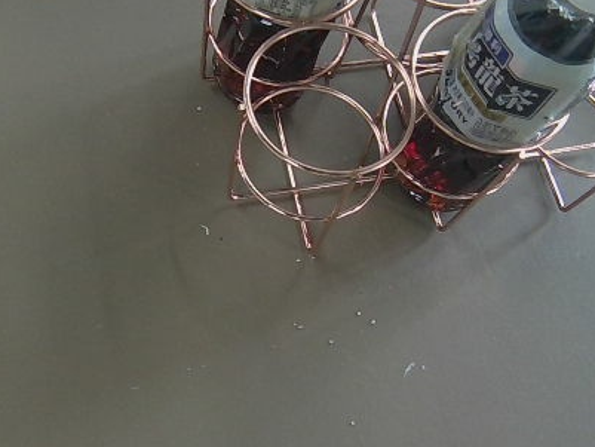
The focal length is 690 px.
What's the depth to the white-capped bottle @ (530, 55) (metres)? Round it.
Approximately 0.29 metres.
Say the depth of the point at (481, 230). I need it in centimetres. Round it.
Approximately 46 centimetres.
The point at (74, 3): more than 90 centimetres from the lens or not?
Nope.
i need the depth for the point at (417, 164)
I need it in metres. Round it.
Approximately 0.41 metres.
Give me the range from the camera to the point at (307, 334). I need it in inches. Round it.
Approximately 16 inches.
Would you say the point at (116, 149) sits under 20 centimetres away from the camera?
Nope.
